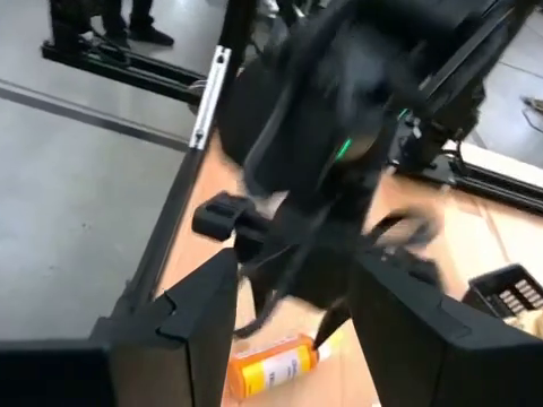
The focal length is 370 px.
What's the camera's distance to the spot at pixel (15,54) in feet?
6.2
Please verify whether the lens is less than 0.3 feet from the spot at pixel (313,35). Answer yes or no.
No
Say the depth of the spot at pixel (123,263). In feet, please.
4.2
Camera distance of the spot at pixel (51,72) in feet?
6.2
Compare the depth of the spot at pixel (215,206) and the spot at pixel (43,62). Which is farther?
spot at pixel (43,62)
